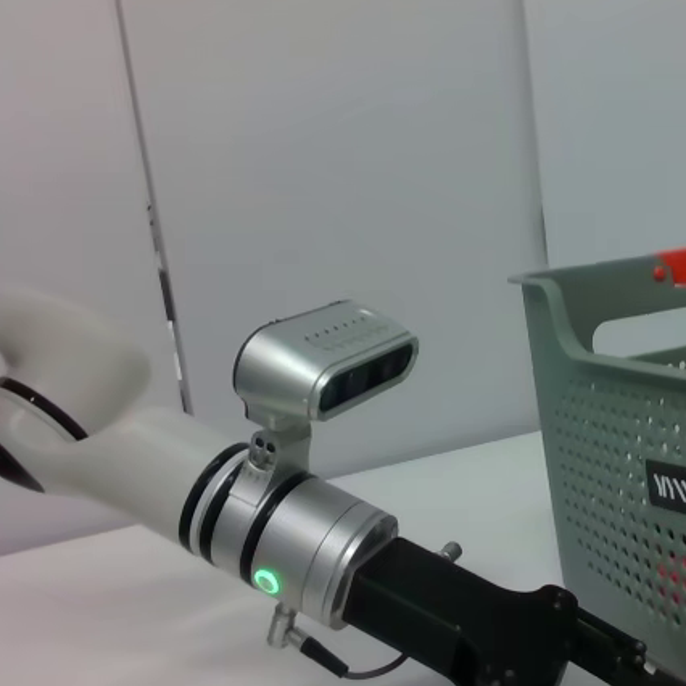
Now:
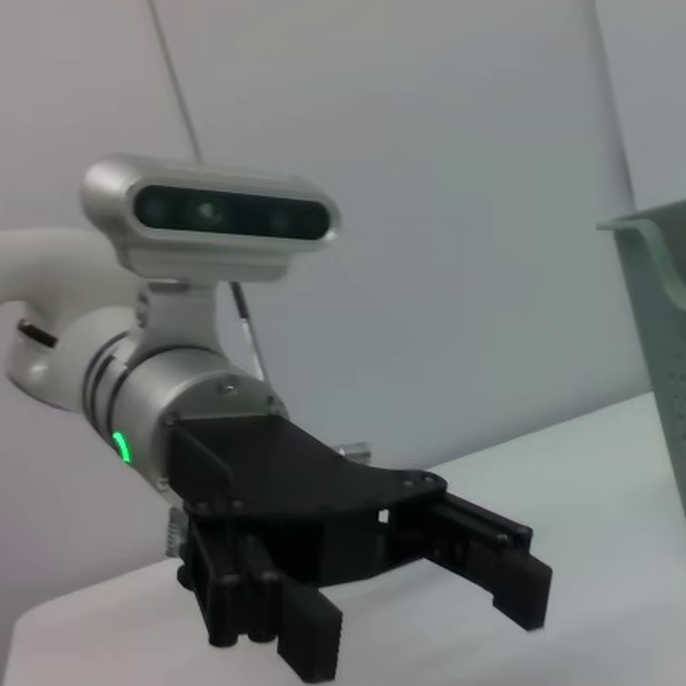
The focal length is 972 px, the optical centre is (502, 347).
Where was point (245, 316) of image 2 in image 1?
[172, 318]
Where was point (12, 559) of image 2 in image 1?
out of view
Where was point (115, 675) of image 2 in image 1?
[18, 638]
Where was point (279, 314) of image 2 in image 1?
[204, 320]
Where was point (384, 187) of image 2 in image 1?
[317, 214]
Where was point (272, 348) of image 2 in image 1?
[194, 351]
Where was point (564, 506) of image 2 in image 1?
[452, 522]
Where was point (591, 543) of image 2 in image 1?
[473, 556]
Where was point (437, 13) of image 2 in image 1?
[385, 63]
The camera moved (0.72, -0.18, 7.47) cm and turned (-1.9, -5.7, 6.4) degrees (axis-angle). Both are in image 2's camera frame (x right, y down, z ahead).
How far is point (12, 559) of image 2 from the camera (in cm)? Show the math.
Match in image 1: out of view, so can't triangulate
Depth ≈ 76.6 cm
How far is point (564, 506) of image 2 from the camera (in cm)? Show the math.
Match in image 1: (452, 522)
Lens distortion: small
With the camera's turn undone = (452, 522) rotated by (1.9, 5.7, -6.4) degrees = (567, 488)
Shift in y = 488 - 506 = -18 px
Pixels from centre = 488 - 347 = 141 px
Depth = (focal length · move down - pixels from centre · move ahead) / shift = (972 · (-0.18) - 141 · 7.47) / (-18) = (-174.96 - 1053.27) / (-18) = -1228.23 / (-18) = 68.2 cm
